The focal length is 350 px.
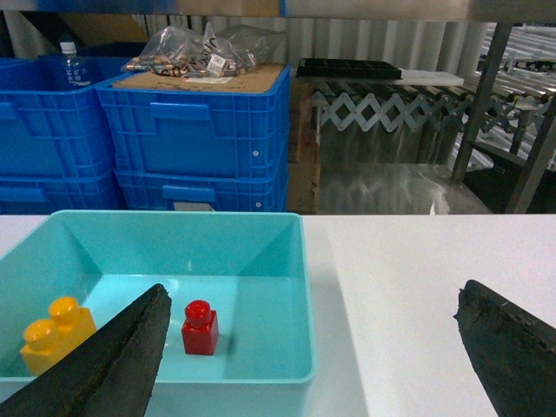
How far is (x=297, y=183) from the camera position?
3.652ft

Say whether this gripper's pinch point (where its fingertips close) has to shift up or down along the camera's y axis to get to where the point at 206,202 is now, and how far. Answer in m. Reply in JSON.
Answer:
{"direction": "up", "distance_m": 0.051}

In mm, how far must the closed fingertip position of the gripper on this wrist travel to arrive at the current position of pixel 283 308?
345

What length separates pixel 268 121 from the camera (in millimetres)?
614

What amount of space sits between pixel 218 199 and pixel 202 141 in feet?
0.379

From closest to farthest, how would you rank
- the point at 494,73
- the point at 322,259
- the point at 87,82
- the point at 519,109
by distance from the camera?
1. the point at 322,259
2. the point at 87,82
3. the point at 494,73
4. the point at 519,109

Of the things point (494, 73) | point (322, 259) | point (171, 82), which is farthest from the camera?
point (494, 73)

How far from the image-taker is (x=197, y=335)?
13.96 inches

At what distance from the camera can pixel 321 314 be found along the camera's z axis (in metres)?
0.432

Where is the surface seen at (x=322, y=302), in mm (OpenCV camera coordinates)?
(52, 110, 449)

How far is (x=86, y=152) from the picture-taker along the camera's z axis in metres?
0.626

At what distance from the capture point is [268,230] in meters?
0.450

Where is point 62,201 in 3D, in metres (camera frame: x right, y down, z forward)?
(-0.419, -0.030, 0.668)

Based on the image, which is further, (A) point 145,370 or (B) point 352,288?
(B) point 352,288

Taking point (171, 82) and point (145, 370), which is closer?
point (145, 370)

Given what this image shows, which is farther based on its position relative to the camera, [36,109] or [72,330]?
[36,109]

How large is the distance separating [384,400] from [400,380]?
0.031 metres

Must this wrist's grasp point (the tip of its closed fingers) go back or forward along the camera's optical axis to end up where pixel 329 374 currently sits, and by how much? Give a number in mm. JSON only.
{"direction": "forward", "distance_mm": 260}

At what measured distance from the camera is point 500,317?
0.275 ft

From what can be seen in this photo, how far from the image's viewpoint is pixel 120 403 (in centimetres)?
7.4

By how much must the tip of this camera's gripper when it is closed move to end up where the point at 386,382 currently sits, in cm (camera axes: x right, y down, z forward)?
(9.8, 14.7, 25.6)

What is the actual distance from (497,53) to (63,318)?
140.5 cm

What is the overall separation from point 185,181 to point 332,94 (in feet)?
3.361

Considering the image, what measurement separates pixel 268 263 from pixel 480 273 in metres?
0.318

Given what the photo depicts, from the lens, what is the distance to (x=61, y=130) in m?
0.600

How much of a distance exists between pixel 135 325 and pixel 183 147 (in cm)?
60.0

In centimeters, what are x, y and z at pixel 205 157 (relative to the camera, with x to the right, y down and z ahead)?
(-14.2, -11.1, 64.7)
